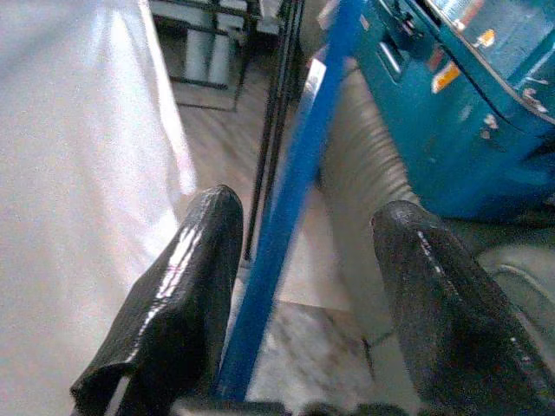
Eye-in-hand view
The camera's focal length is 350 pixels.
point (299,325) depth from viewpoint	32.2 inches
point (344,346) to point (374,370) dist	3.7 inches
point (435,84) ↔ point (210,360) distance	20.9 inches
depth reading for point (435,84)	19.6 inches
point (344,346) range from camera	32.0 inches
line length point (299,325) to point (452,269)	31.4 inches
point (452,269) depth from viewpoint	2.6 inches
